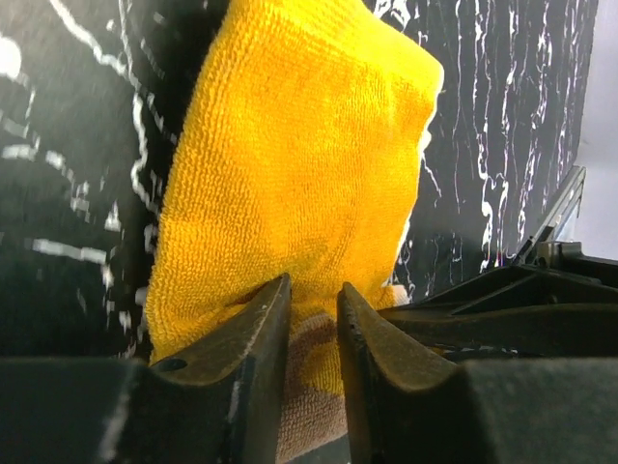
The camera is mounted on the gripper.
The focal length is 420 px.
Prompt: How distant is the spot at pixel column 491, row 76 from the spot at pixel column 591, row 345, in cm?
Response: About 22.5 centimeters

Prompt: If I'm looking through this camera, how far away is the spot at pixel column 169, row 70, in cm?
Response: About 11.4 centimeters

Prompt: Which is nearest the camera out of the spot at pixel column 491, row 76 and the spot at pixel column 360, row 363?
Response: The spot at pixel column 360, row 363

Prompt: Is the spot at pixel column 591, row 345 in excess of 8.5 centimeters from the lens?
Response: Yes

Prompt: the depth at the spot at pixel column 49, row 101, in cm?
Response: About 9.4 centimeters

